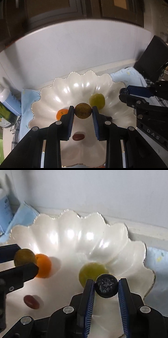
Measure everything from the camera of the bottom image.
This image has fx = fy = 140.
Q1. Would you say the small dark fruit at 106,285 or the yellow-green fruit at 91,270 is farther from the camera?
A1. The yellow-green fruit

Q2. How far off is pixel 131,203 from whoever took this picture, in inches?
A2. 9.9 in

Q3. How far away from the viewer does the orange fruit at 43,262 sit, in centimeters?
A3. 24.5 cm

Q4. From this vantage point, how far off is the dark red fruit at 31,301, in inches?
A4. 8.5 in

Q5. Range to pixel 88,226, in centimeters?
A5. 29.1 cm

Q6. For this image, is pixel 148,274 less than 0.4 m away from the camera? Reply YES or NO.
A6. YES

